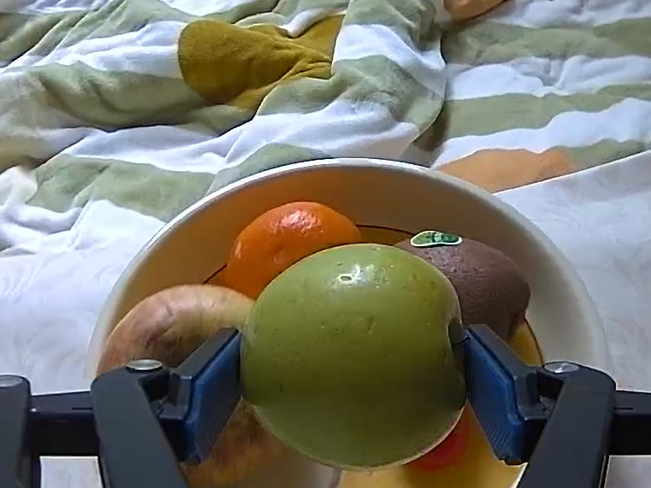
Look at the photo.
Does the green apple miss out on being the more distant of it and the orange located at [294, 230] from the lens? yes
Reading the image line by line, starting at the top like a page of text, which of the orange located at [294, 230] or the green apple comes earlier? the orange
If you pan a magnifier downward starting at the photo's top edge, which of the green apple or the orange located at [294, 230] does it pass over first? the orange
